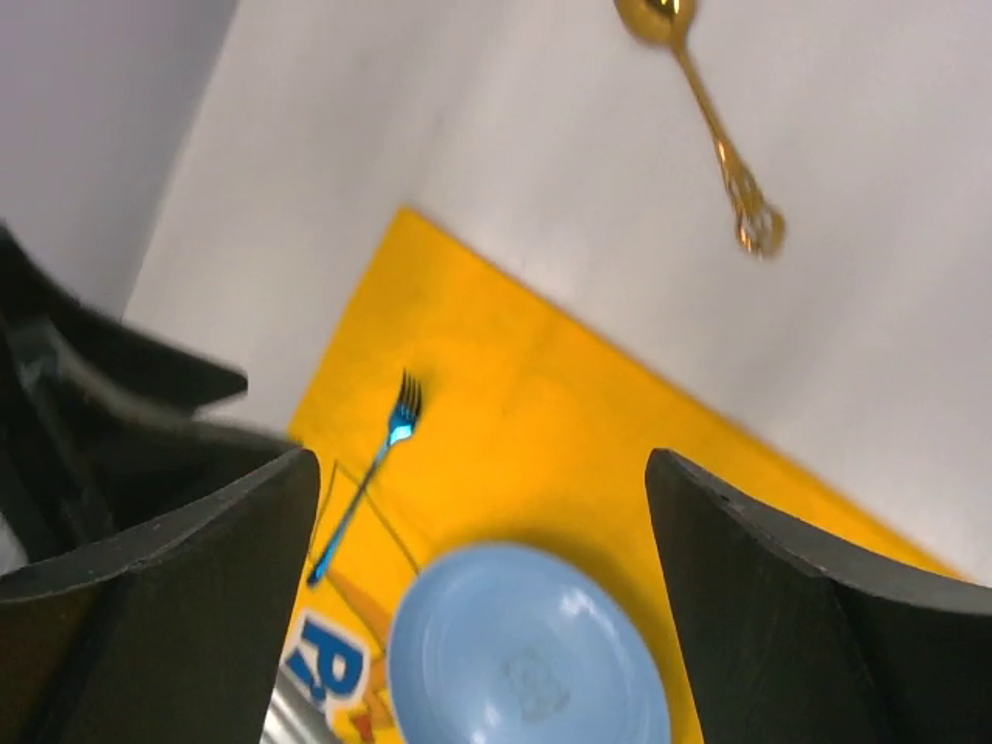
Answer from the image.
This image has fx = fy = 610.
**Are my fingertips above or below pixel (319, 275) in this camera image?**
Below

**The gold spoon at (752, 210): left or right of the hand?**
Right

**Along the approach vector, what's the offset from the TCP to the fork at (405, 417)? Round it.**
18 centimeters

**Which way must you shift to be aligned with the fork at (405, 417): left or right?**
Left

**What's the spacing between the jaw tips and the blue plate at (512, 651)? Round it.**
31 centimeters

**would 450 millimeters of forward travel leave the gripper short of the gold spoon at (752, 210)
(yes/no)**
No

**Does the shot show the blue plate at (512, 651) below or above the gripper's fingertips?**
Below

